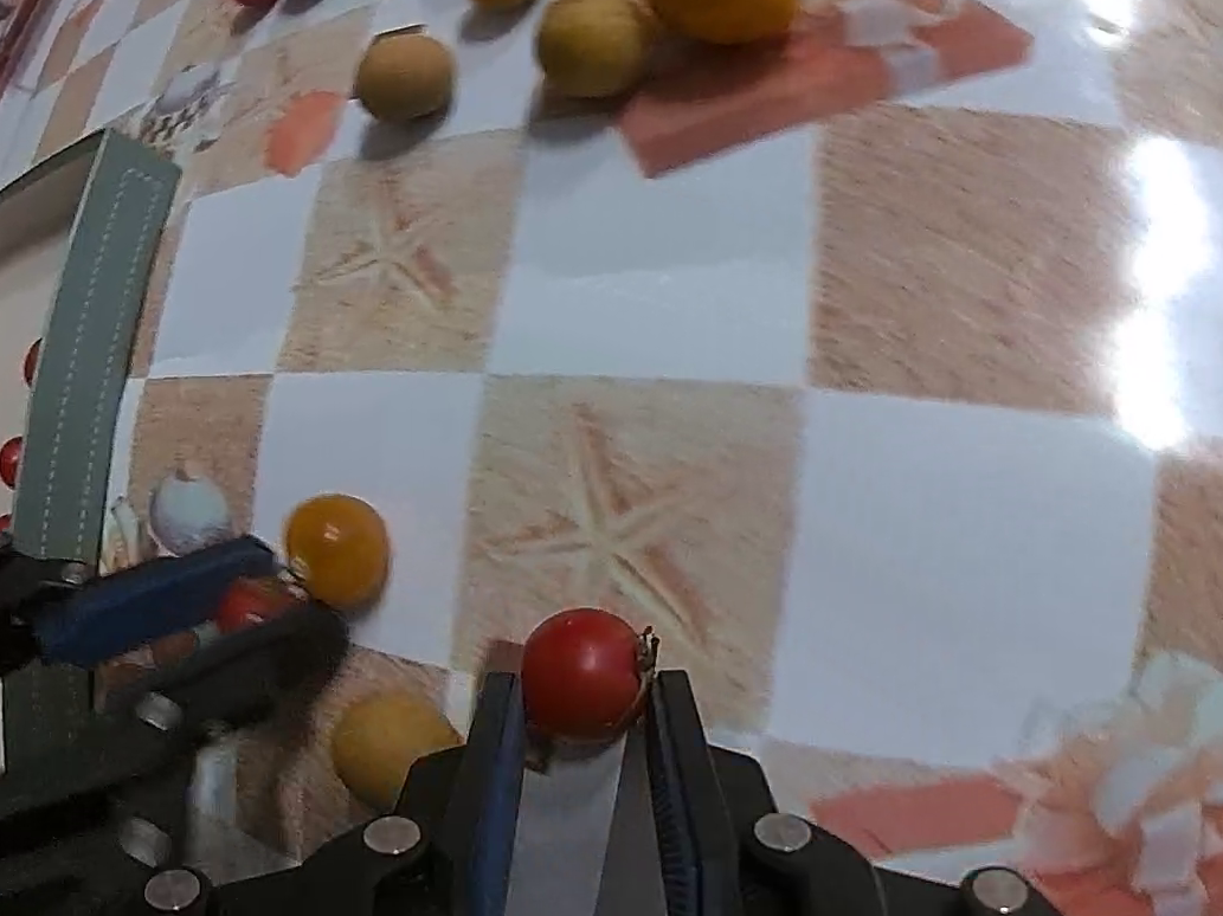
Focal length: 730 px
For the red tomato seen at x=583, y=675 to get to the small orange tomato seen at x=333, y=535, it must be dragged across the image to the left.
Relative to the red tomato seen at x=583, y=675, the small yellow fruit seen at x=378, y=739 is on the left in the image.
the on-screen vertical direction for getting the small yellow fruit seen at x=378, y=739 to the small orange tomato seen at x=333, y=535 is up
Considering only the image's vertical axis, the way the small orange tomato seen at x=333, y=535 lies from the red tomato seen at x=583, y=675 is up.
